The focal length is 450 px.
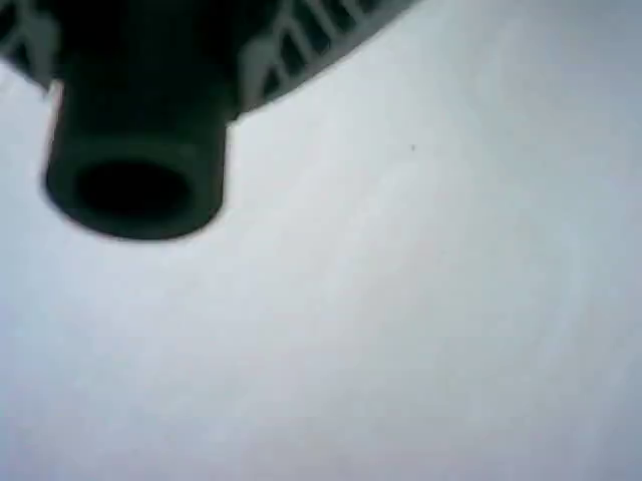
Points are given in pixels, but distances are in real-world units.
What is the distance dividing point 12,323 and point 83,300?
0.136 ft

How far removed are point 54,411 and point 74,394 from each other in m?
0.02

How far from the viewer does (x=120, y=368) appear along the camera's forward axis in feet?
0.83

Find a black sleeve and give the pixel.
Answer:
[135,186]

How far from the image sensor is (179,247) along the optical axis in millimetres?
240

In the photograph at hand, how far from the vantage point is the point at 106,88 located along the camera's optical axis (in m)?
0.07

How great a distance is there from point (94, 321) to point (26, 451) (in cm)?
9.5

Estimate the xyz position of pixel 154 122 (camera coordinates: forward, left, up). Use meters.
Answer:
(0.065, 0.025, 0.017)

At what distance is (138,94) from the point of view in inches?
2.56

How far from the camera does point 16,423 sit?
0.846ft

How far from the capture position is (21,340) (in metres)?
0.25

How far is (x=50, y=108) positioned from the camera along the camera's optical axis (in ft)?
0.73

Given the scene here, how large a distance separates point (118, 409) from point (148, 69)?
0.810 feet

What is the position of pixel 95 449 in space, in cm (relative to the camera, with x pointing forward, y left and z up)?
(26.4, 13.8, -12.2)

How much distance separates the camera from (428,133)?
0.767ft
